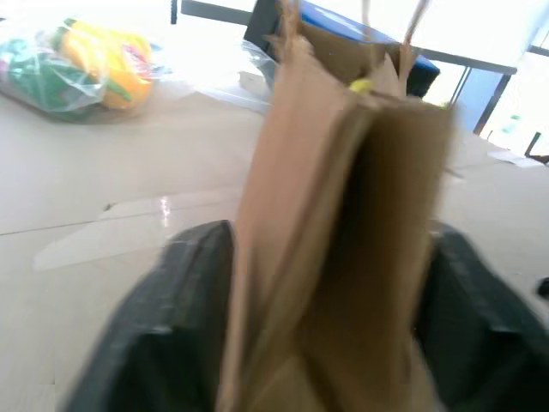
Operator: How far off is the surface at (135,70) from the surface at (47,76)? A rough figure will do.
Robot: 8 cm
Operator: How far does the camera sit from the surface at (47,76)? A rough figure will do.
Robot: 31 cm
Operator: The surface at (135,70) — depth? A rough figure will do.
Robot: 35 cm
Operator: How far is the surface at (88,247) from where the picture was taken? A rough figure will do.
Robot: 20 cm
Operator: Is distance camera to the surface at (4,95) smaller than 20 cm?
Robot: no
